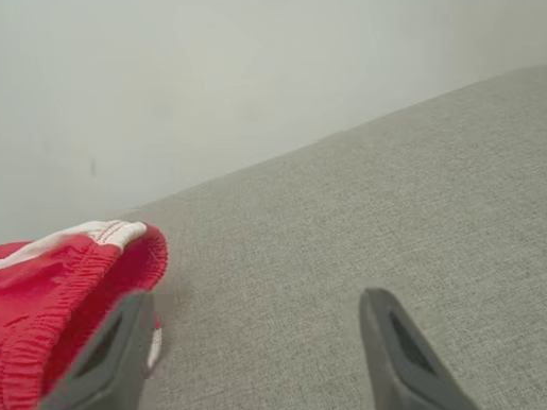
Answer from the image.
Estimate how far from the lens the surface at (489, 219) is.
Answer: 25.0 centimetres
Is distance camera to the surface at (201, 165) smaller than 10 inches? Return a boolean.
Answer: False
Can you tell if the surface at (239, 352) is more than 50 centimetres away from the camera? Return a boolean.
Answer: False
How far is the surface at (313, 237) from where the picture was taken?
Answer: 28.0 centimetres
